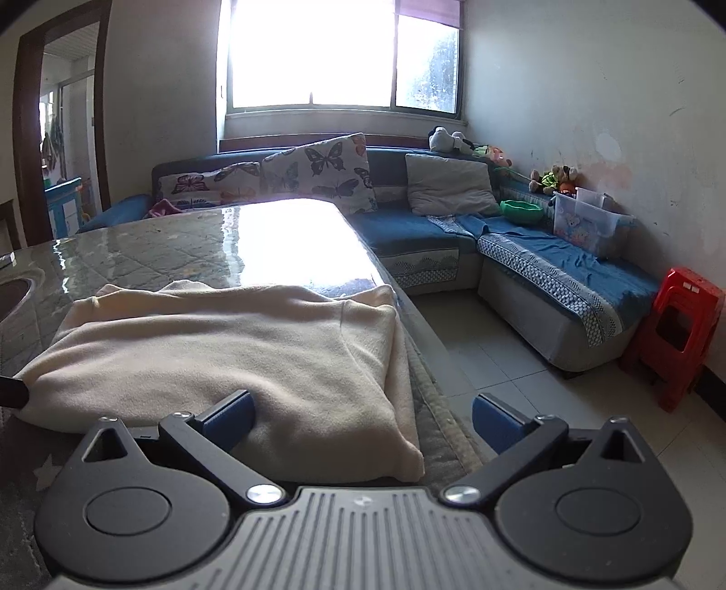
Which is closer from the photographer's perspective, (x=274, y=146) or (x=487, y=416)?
(x=487, y=416)

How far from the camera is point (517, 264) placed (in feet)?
4.40

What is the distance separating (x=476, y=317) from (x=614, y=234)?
0.84m

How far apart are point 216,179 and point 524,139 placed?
2.08m

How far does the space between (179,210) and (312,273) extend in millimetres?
1464

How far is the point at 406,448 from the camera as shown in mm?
131

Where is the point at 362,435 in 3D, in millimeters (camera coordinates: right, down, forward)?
(0, 50, 134)

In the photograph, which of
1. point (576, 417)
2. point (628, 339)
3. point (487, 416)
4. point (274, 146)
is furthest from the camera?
point (274, 146)

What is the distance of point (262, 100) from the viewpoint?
2.24 meters

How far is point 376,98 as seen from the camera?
8.087 ft

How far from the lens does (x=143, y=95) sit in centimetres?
138.9

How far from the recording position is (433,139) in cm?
206.0

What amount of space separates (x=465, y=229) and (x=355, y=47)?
1.97m

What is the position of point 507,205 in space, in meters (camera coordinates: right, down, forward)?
(0.826, -0.625, 1.742)

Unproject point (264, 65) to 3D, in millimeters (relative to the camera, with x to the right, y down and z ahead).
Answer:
(-799, -2008, 2082)

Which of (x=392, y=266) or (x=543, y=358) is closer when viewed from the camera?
(x=543, y=358)

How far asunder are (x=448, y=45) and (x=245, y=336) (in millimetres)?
3359

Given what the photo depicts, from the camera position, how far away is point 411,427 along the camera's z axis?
15.4 cm

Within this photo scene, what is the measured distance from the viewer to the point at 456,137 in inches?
80.49

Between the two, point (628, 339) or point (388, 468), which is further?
point (628, 339)

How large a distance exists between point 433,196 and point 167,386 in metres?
2.01

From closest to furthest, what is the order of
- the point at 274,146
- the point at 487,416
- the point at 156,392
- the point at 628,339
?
1. the point at 487,416
2. the point at 156,392
3. the point at 628,339
4. the point at 274,146

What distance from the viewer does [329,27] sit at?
202.1cm
